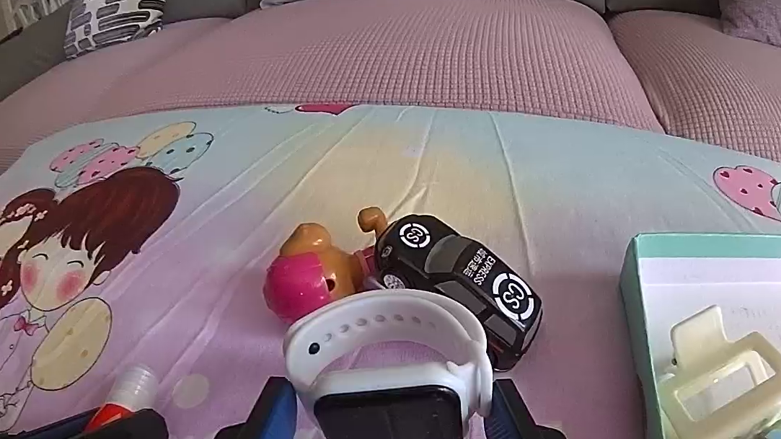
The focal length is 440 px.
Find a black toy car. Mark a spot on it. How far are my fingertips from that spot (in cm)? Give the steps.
Where the fingertips would meet: pixel (388, 393), depth: about 12.9 cm
Black toy car: pixel (464, 282), depth: about 15.5 cm
Forward = object depth - fingertip depth = 15.5 - 12.9 = 2.6 cm
Right of the fingertips: about 2.7 cm
Down from the fingertips: about -3.3 cm
Total distance = sqrt(forward^2 + right^2 + down^2) = sqrt(2.6^2 + 2.7^2 + (-3.3)^2) = 5.0 cm
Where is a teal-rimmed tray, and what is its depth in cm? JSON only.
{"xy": [637, 282], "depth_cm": 15.3}
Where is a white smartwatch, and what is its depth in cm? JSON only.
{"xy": [389, 422], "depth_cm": 10.5}
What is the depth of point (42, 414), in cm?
17.5
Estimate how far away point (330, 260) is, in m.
0.18
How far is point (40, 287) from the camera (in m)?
0.24
